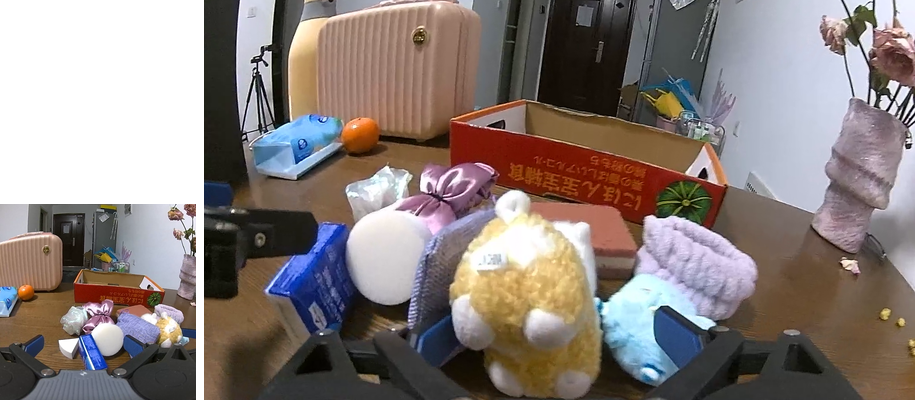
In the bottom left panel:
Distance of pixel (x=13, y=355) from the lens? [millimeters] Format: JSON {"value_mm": 70}
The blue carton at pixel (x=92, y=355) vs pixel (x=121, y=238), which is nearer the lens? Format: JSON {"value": "blue carton at pixel (x=92, y=355)"}
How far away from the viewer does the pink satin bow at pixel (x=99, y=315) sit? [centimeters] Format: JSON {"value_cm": 27.9}
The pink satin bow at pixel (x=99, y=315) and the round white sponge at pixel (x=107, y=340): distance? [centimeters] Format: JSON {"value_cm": 7.4}
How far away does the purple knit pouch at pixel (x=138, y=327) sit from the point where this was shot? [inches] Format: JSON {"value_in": 8.5}
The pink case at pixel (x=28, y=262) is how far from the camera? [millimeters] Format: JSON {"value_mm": 416}
